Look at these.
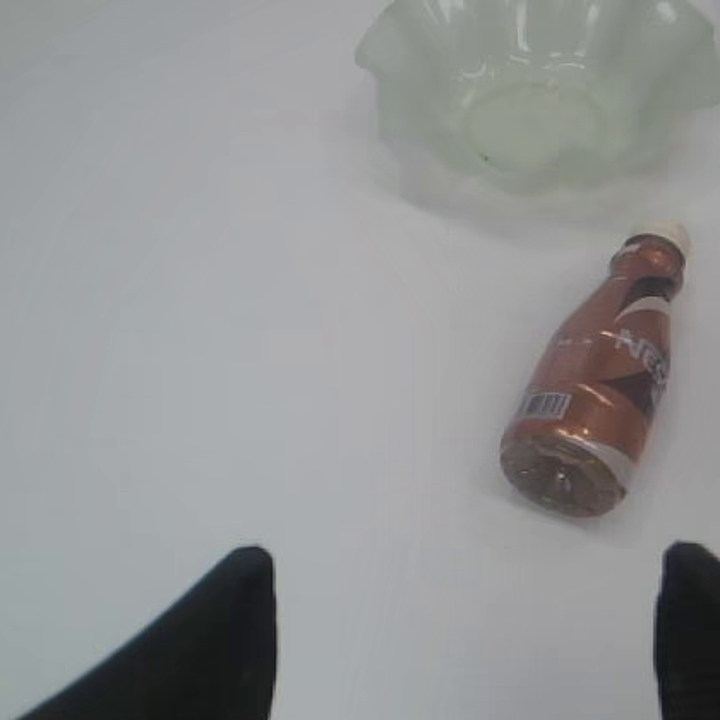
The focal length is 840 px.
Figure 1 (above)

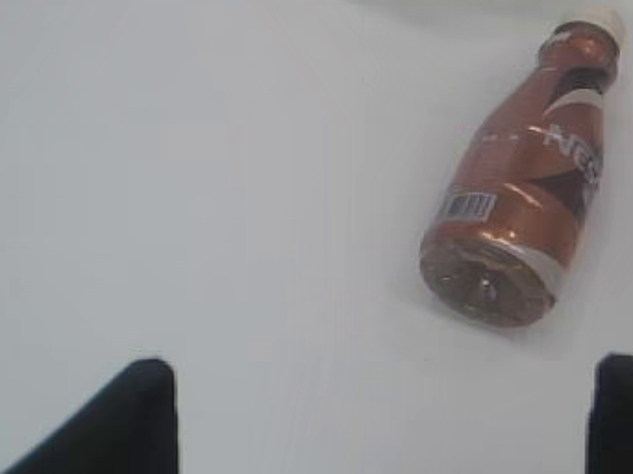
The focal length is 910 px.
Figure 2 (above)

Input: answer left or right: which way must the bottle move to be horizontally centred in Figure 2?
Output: left
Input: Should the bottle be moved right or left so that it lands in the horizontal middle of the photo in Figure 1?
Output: left
